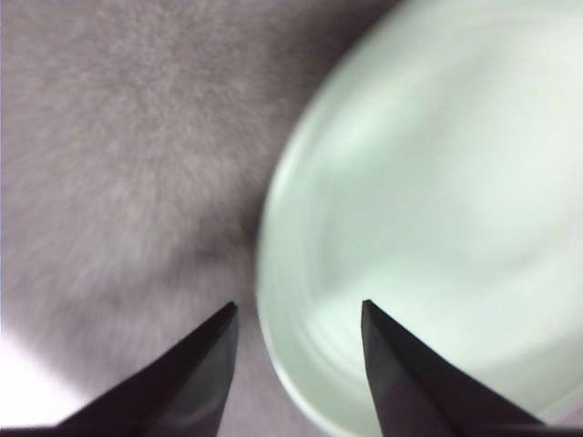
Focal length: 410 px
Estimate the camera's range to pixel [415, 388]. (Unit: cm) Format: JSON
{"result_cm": 8.1}

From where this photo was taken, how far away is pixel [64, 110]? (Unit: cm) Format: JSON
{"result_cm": 12.1}

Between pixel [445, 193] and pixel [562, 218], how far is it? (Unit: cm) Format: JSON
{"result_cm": 6.7}

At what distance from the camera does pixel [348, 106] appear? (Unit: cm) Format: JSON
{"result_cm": 13.6}

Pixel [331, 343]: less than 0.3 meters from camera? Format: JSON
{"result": true}

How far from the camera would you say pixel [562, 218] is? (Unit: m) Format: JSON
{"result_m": 0.188}

